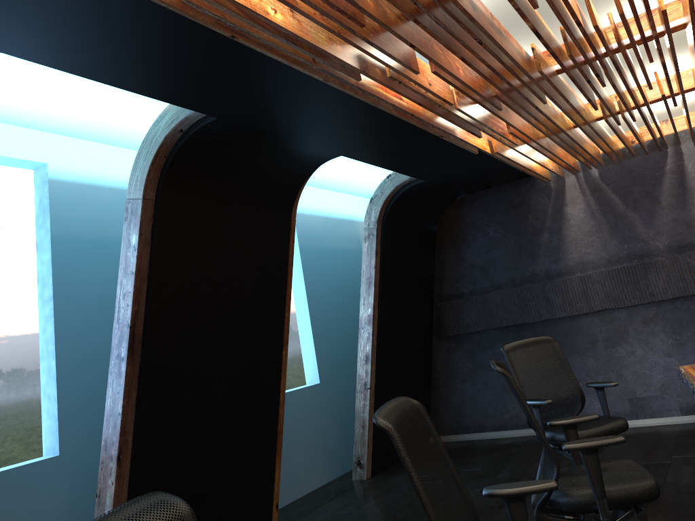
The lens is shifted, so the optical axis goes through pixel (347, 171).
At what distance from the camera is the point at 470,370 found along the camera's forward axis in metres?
7.72

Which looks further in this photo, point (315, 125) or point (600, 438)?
point (315, 125)

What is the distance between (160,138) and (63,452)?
2407 mm

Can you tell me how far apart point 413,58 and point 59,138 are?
3248 mm

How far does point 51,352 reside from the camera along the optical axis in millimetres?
4511

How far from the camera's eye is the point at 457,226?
26.5 feet

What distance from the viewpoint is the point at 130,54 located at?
3.00 metres

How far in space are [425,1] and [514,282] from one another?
5482mm

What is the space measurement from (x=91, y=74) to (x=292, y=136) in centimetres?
172

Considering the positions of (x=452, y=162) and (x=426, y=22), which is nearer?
(x=426, y=22)

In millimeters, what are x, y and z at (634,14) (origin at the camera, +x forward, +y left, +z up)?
(3296, -1592, 868)

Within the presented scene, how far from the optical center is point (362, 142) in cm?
501

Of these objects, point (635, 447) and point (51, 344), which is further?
point (635, 447)

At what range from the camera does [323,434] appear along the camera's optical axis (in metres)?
6.84

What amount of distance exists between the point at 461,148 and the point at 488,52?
2314mm

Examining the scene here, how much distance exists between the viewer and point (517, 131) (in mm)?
5270

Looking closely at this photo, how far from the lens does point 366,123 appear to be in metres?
4.58

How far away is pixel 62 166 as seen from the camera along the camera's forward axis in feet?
16.4

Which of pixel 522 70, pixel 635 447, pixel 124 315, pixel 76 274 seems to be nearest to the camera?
pixel 522 70

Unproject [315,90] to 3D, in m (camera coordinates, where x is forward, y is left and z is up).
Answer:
(3.82, 0.21, 0.52)

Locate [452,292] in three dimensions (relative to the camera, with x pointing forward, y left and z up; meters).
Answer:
(7.99, -1.41, -1.62)

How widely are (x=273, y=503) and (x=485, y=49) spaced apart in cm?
424

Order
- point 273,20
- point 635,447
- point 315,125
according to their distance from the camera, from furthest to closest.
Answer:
point 635,447 > point 315,125 > point 273,20
